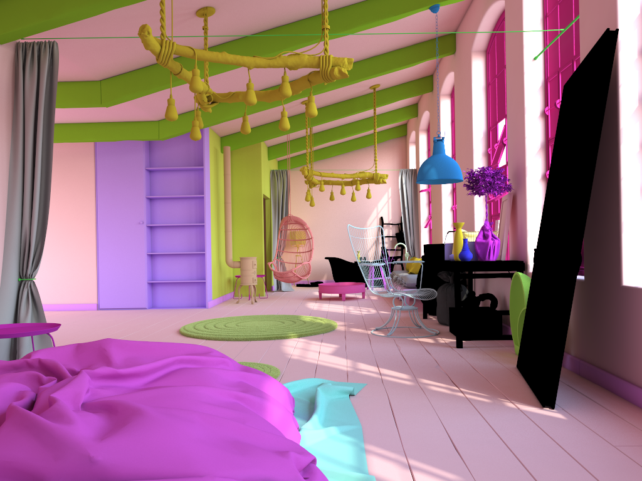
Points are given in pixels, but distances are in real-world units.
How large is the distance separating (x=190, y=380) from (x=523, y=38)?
4519 millimetres

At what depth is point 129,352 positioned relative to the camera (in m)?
2.97

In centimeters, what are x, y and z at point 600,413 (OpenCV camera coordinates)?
(159, 95, 317)

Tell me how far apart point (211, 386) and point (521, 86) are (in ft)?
14.0

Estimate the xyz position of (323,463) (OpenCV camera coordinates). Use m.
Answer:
(0.01, 0.97, 2.50)

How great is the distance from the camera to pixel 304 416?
3195 millimetres

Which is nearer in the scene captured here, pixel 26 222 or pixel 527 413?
pixel 527 413

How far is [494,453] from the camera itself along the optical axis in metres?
2.59

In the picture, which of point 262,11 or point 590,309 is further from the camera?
point 262,11

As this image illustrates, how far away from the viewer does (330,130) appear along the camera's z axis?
12340mm

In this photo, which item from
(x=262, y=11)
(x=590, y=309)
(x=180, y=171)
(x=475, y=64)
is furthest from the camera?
(x=180, y=171)

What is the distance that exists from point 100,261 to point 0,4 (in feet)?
17.8

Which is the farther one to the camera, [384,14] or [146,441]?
[384,14]

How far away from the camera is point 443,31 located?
8024mm

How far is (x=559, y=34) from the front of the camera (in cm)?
466

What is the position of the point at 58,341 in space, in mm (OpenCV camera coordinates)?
(-2879, 1034, 6100)

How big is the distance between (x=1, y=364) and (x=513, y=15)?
5.31 m

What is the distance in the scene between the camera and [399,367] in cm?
447

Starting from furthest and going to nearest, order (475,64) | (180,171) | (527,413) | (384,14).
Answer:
(180,171), (475,64), (384,14), (527,413)

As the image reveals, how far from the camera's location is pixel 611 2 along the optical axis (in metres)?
3.55

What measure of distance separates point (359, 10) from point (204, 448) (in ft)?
18.3

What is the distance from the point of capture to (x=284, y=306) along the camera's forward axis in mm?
9271

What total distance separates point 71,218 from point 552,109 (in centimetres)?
754
